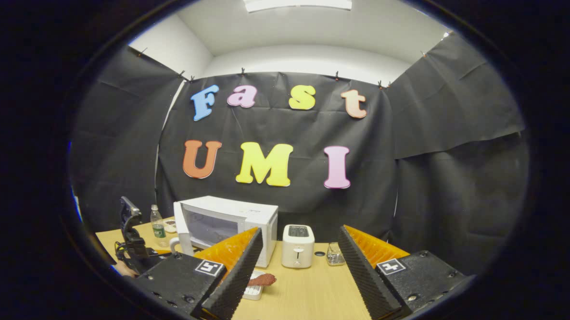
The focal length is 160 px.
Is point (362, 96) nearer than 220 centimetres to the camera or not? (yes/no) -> yes
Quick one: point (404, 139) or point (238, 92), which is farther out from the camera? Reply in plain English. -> point (238, 92)
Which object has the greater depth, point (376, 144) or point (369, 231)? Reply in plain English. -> The more distant is point (376, 144).
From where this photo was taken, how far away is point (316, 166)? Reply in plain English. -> I'd say 95.5 centimetres.
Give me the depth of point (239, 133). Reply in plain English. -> 105.5 centimetres.
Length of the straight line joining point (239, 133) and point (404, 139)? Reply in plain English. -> Around 114.6 centimetres.
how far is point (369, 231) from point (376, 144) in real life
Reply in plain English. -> roughly 68.4 centimetres
